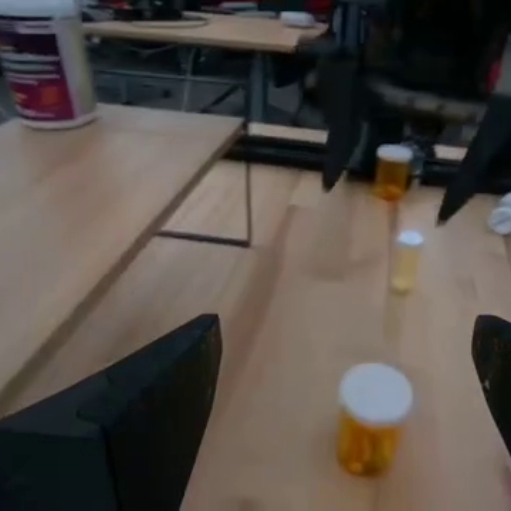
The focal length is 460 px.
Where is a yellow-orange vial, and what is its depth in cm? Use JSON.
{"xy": [376, 392], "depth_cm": 28.4}
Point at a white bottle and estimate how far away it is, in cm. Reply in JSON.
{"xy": [36, 26], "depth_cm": 34.6}
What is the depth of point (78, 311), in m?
0.214
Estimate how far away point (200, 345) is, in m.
0.090
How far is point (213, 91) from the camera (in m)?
3.507
